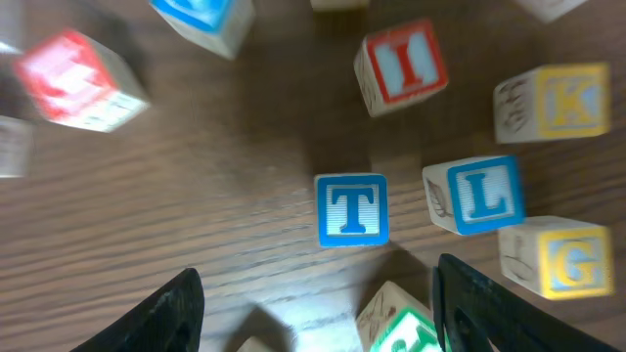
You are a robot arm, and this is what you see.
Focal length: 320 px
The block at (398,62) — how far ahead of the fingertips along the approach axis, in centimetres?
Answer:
7.1 cm more.
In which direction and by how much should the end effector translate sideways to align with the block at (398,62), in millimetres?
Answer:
I'd say 37 mm to the right.
